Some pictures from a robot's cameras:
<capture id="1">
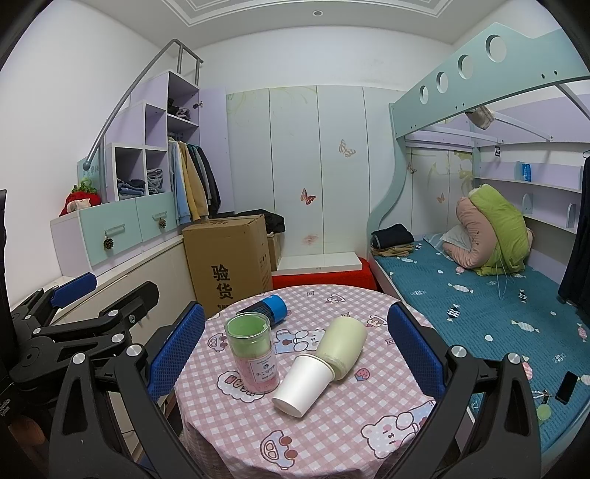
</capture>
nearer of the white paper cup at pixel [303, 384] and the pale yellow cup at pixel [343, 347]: The white paper cup
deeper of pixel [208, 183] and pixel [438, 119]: Pixel [208, 183]
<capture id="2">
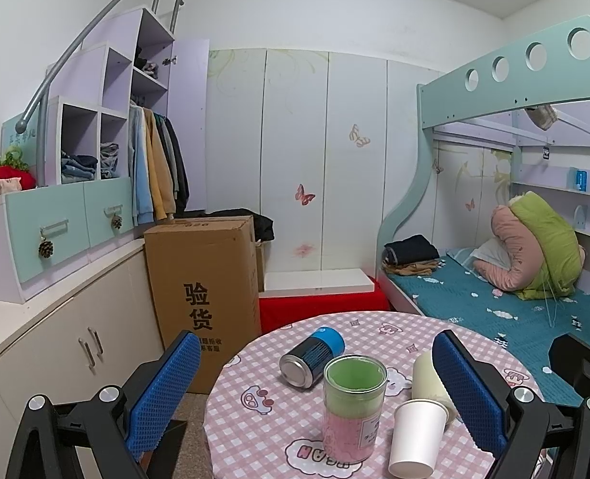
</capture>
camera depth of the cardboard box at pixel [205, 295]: 115 cm
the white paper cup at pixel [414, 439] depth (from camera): 25 cm
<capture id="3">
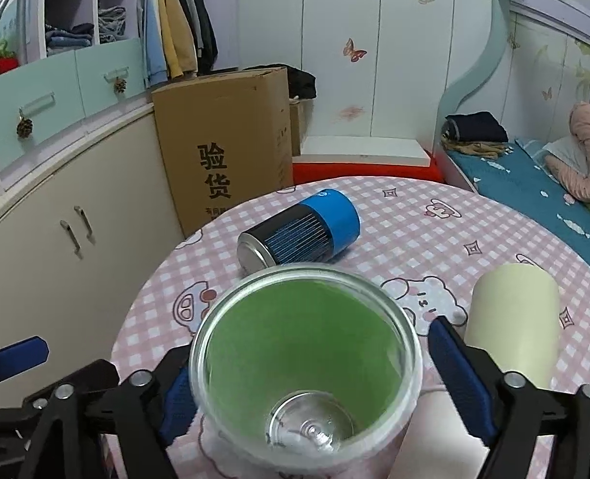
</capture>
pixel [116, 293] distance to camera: 81 cm
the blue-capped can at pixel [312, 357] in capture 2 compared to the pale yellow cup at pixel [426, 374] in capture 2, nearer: The pale yellow cup
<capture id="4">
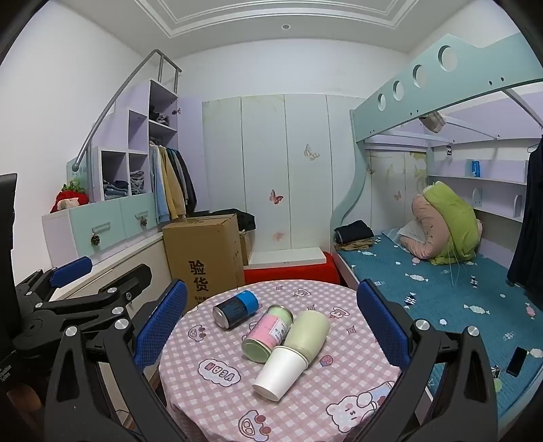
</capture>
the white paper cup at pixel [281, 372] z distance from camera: 27 cm
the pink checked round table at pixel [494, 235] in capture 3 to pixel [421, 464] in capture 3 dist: 31 cm
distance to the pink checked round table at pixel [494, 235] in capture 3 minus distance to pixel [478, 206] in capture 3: -6 cm
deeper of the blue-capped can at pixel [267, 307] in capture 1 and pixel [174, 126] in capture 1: Pixel [174, 126] in capture 1
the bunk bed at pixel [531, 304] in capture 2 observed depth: 112 cm
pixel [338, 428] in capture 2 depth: 27 cm
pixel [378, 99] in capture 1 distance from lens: 155 cm
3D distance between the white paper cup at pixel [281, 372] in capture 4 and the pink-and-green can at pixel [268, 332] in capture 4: 10 cm
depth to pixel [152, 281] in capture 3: 30 cm
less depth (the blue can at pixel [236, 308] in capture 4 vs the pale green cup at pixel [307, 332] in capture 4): The pale green cup
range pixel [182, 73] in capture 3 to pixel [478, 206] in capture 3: 112 cm
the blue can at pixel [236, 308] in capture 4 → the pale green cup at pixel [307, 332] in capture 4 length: 20 cm
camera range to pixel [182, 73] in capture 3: 98 cm
